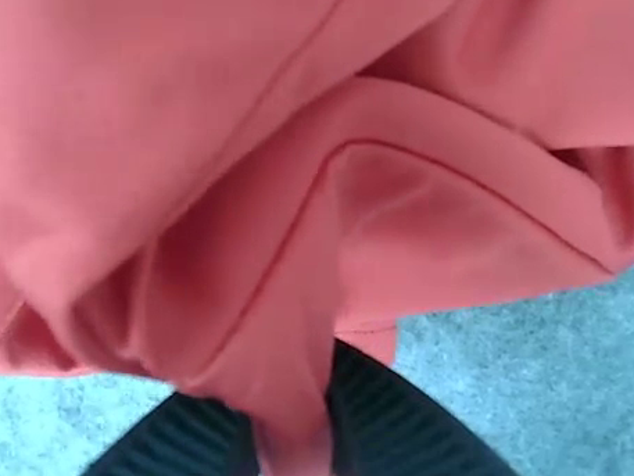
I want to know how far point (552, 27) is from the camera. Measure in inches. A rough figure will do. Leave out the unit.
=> 5
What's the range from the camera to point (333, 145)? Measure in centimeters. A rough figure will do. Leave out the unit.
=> 11
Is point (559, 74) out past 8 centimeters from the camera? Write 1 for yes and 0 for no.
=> 1
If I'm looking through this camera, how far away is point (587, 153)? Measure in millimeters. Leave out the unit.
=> 134
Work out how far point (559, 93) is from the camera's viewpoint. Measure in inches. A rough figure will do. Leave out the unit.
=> 5
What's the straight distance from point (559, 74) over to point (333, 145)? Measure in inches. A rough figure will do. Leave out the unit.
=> 2
